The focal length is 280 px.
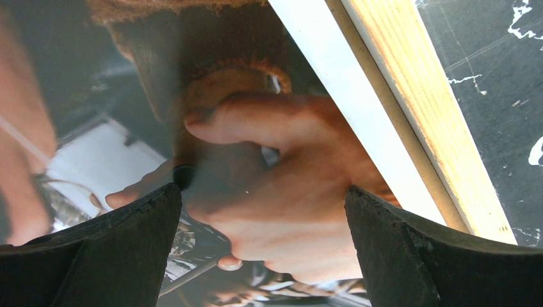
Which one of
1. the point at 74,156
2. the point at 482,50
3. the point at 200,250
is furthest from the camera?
the point at 200,250

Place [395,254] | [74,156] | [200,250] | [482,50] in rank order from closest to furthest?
[395,254] → [482,50] → [74,156] → [200,250]

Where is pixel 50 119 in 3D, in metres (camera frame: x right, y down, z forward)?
(-0.099, -0.017, 0.126)

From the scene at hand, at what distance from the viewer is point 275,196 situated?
0.502ft

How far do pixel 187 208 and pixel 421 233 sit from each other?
0.394ft

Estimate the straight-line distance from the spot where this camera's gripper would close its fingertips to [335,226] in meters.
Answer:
0.054

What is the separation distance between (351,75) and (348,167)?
0.159 ft

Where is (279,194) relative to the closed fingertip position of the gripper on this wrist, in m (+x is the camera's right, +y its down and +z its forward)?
(0.009, 0.003, 0.003)

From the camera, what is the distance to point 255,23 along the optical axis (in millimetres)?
102

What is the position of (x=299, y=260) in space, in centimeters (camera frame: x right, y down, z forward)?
(2.2, 7.1, 18.8)

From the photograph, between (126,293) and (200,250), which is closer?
(126,293)

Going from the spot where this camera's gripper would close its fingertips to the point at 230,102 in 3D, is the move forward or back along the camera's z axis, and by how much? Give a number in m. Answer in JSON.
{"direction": "back", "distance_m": 0.029}

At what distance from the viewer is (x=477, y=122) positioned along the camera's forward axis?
0.430 feet

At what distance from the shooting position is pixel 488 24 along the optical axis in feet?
0.350

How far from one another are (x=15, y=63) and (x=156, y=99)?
5.6 cm

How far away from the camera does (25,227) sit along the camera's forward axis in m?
0.168

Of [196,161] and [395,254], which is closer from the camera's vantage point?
[395,254]

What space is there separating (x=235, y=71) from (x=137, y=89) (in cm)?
4.3

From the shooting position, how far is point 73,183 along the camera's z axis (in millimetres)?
148

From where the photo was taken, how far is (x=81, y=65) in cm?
11.2

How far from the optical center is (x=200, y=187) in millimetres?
149

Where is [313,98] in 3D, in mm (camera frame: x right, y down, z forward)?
(20, -25, 119)

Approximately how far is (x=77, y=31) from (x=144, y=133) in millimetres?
47

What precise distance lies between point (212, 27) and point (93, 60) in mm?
51

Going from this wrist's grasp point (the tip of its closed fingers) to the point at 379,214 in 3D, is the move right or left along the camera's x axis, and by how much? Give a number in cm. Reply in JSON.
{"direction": "right", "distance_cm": 4.5}

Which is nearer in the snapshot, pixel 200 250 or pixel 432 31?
pixel 432 31

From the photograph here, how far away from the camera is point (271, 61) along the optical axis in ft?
0.360
